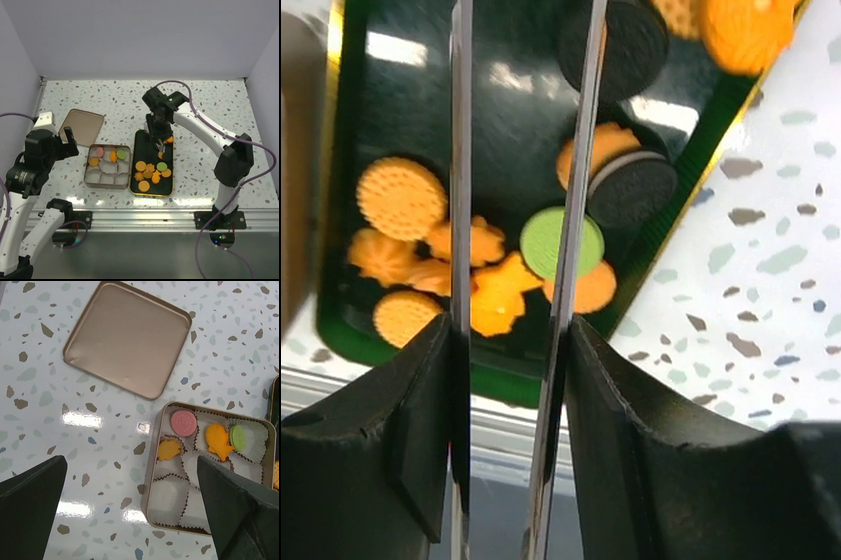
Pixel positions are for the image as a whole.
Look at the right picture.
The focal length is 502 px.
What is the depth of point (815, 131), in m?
0.24
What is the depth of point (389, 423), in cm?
7.0
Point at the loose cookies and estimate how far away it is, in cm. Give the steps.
Pixel: (400, 199)
Endpoints: (369, 165), (431, 228)
Apparent size = sqrt((431 - 369)**2 + (228 - 165)**2) = 88 px
Physical size ~ 4.7 cm
Depth = focal length * physical size / apparent size = 502 * 4.7 / 88 = 26.8 cm
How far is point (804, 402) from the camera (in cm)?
35.8
